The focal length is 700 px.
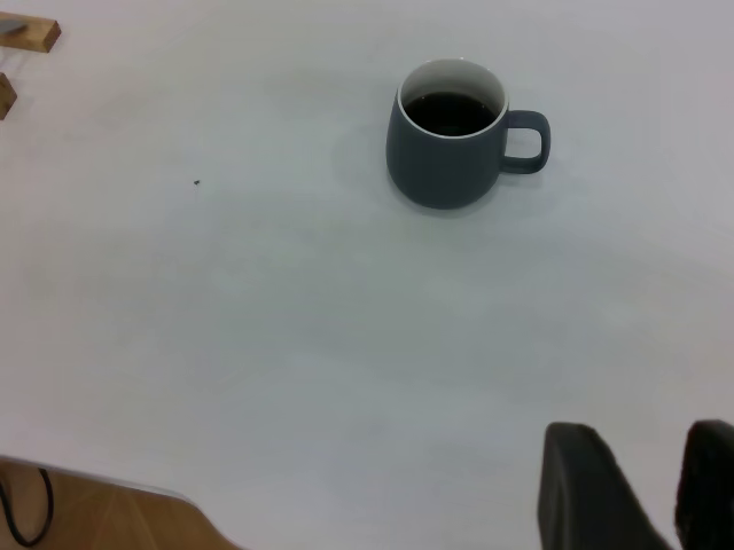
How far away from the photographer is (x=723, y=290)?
0.55 meters

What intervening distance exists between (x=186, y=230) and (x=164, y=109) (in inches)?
5.25

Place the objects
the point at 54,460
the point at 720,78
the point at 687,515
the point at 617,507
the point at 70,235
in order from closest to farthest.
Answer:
1. the point at 617,507
2. the point at 687,515
3. the point at 54,460
4. the point at 70,235
5. the point at 720,78

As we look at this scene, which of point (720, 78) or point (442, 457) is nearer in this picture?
point (442, 457)

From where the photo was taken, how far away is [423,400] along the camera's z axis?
0.49 metres

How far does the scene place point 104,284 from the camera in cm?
53.6

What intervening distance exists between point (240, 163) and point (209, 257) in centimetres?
9.6

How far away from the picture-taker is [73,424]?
480 millimetres

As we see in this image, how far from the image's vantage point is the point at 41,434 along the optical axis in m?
0.48

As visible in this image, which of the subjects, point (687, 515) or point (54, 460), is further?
point (54, 460)

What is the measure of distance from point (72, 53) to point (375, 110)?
0.29m

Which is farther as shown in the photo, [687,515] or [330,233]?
[330,233]

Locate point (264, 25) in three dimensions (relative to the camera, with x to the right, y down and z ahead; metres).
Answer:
(-0.093, -0.247, 0.679)

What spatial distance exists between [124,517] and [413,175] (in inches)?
13.12

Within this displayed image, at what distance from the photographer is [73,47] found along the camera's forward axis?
65.9 cm

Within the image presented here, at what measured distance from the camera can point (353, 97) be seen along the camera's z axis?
25.03 inches

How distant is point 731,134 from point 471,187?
0.837ft

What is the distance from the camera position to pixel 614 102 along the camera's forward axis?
63.9cm

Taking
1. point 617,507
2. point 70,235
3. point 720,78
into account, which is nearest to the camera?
point 617,507

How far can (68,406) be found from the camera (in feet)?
1.60

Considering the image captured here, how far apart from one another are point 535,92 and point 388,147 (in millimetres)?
165

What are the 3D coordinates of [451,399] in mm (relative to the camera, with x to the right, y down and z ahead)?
(64, 84, 496)

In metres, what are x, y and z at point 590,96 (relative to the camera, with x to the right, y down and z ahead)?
(0.209, -0.168, 0.642)
